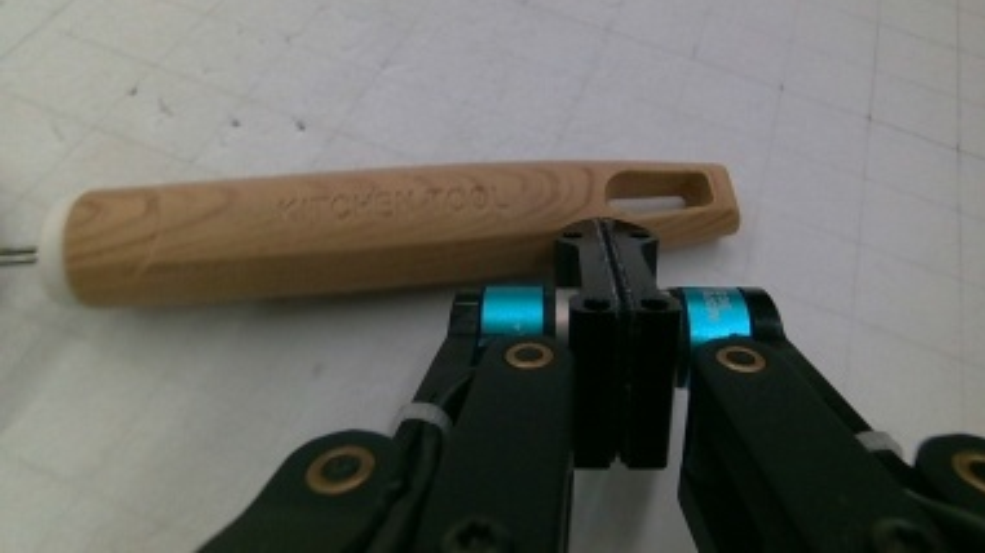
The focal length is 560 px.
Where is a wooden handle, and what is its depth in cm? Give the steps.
Location: (445, 223)
Opposite edges: (60, 252), (736, 204)
Size in the image = √((736 - 60)² + (252 - 204)²) = 678 px
Physical size ≈ 11.9 cm
Distance from the camera = focal length × physical size / size in the image = 560 × 11.9 / 678 = 9.8 cm
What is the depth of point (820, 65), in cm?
15.5
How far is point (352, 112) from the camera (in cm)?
13.0
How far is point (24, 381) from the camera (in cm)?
9.5
